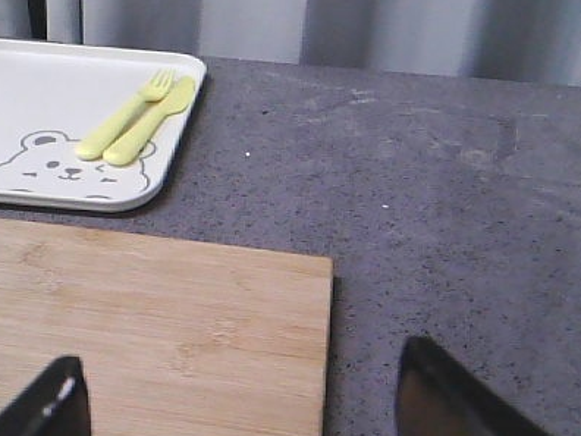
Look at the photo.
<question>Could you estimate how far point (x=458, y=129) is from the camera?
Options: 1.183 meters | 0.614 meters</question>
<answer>0.614 meters</answer>
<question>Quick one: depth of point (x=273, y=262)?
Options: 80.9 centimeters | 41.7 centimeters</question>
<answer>41.7 centimeters</answer>
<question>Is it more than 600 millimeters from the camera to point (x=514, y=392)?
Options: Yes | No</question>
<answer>No</answer>
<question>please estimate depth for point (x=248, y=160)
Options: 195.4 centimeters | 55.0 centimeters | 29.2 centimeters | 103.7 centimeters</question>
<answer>55.0 centimeters</answer>
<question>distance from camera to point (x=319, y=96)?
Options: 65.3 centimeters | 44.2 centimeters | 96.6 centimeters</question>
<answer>65.3 centimeters</answer>
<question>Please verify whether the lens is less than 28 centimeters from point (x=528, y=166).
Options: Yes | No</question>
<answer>No</answer>
